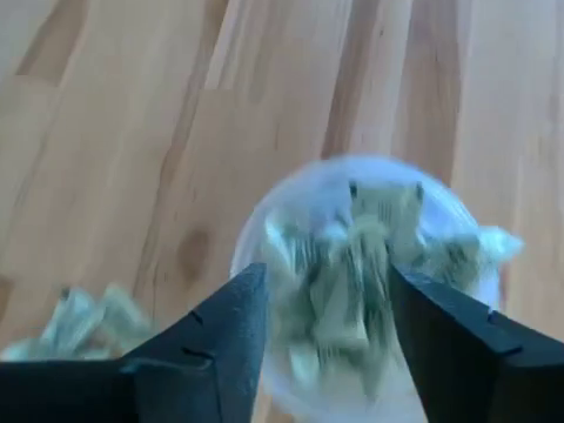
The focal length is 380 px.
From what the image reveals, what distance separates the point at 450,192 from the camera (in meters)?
0.245

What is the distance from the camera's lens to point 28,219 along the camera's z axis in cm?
23.9

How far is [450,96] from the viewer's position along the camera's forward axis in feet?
0.859

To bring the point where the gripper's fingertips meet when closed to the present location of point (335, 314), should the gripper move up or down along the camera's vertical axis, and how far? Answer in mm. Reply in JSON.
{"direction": "down", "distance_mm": 20}

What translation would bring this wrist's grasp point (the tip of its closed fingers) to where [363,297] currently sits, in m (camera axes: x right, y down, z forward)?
(0.017, 0.014, 0.037)

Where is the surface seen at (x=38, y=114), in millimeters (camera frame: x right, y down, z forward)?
(-161, -64, 256)

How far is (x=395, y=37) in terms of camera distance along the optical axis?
0.273 meters

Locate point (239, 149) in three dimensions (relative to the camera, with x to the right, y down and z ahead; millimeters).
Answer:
(-28, -40, 251)

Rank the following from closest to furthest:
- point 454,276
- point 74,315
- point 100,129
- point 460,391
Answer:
point 460,391, point 454,276, point 74,315, point 100,129

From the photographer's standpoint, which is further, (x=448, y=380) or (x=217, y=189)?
(x=217, y=189)

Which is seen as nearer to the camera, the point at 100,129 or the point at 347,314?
the point at 347,314

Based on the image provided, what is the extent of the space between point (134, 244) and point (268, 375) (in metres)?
0.135

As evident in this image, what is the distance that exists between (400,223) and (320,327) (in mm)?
51

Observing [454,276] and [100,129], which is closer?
[454,276]

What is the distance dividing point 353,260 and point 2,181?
22.9cm

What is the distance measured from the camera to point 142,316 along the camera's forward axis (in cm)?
22.6

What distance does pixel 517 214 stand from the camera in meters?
0.243

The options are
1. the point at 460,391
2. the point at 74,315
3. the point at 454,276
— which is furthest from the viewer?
the point at 74,315

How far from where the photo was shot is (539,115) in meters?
0.260

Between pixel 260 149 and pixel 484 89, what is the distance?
0.165 meters

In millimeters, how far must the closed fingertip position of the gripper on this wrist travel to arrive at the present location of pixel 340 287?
39

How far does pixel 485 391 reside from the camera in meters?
0.061

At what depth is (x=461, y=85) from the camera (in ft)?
0.867

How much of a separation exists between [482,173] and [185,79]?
21.1 cm

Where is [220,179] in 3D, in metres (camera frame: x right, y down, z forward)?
(-0.039, -0.021, 0.246)

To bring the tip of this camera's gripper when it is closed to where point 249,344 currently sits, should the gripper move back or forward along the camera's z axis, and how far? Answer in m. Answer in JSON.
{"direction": "back", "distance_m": 0.027}
